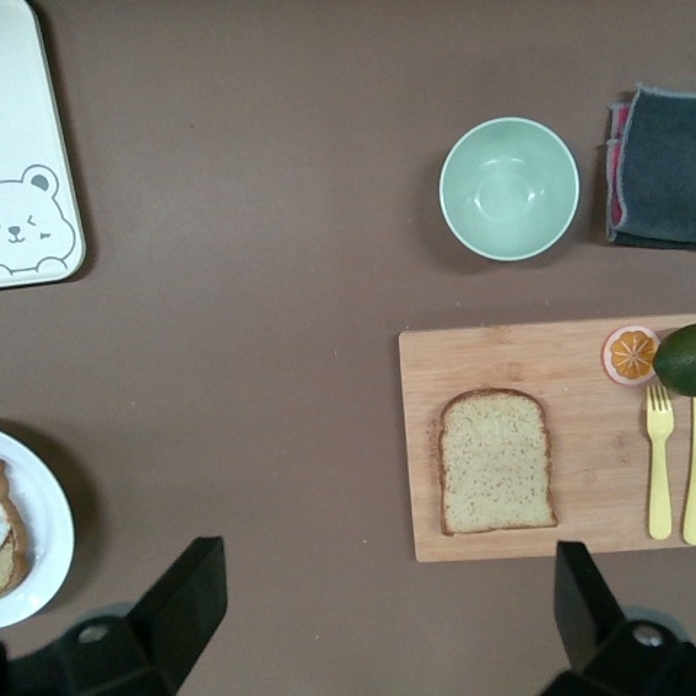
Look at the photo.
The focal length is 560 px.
Query: What's the along-axis gap between the gripper tips and the wooden cutting board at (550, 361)?
Result: The wooden cutting board is 15.0 inches ahead.
Query: Find the offset of the orange slice from the fingertip point, expressed in the gripper frame.
Result: Go 8.0 inches to the right, 0.8 inches up and 14.7 inches forward.
Query: Need to know: does aligning with the wooden cutting board require a leftward move of the jaws? (Y/N)
Result: N
